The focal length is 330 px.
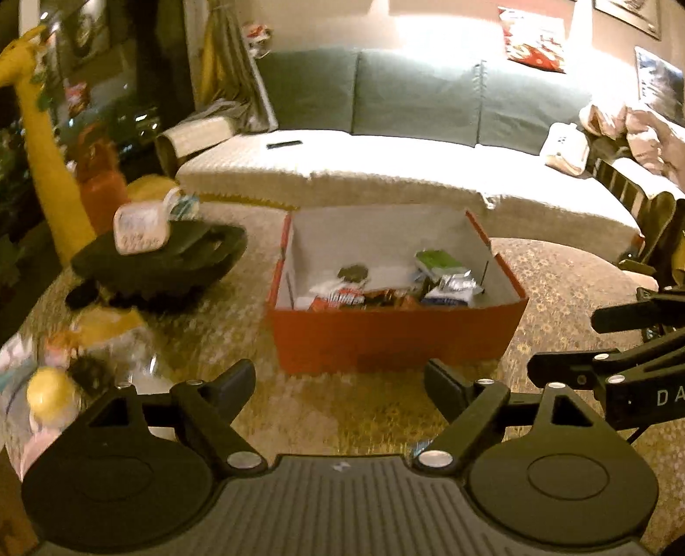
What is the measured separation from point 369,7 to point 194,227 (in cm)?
170.8

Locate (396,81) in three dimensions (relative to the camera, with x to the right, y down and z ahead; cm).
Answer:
(27.2, -98.6, 140.6)

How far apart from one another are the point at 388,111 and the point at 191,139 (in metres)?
0.974

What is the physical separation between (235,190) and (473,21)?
1514 mm

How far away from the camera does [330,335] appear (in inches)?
13.08

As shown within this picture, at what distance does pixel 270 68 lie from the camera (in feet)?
5.024

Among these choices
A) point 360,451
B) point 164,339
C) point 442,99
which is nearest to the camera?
point 360,451

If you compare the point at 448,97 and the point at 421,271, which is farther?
the point at 448,97

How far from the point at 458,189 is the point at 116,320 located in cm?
102.5

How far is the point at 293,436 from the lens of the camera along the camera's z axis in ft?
1.044

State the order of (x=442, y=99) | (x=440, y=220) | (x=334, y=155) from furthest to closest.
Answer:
1. (x=442, y=99)
2. (x=334, y=155)
3. (x=440, y=220)

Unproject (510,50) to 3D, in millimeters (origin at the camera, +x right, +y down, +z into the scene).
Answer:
(855, -1169, 1203)

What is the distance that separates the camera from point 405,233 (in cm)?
50.4

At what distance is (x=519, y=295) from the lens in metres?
0.335

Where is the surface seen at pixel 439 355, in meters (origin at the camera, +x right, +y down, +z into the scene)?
(0.115, 0.091, 0.367)

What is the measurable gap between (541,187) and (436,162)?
1.395 feet

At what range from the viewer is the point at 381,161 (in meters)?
1.204

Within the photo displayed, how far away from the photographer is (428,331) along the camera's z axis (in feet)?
1.089

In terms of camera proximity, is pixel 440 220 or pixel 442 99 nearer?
pixel 440 220

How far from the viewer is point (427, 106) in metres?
1.418

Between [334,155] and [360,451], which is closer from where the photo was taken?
[360,451]

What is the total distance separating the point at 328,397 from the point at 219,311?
22.5 centimetres

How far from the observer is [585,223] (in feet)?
3.000
